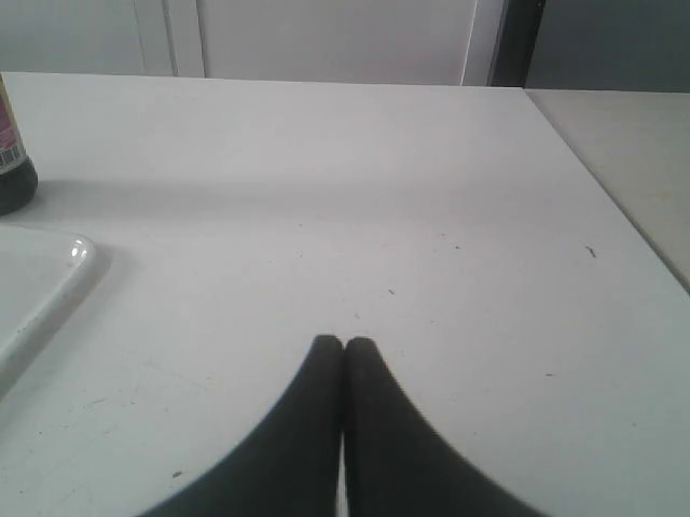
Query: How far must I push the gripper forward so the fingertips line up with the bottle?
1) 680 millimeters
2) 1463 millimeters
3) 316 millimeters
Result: 3) 316 millimeters
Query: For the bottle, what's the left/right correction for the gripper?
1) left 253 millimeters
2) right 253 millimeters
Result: 1) left 253 millimeters
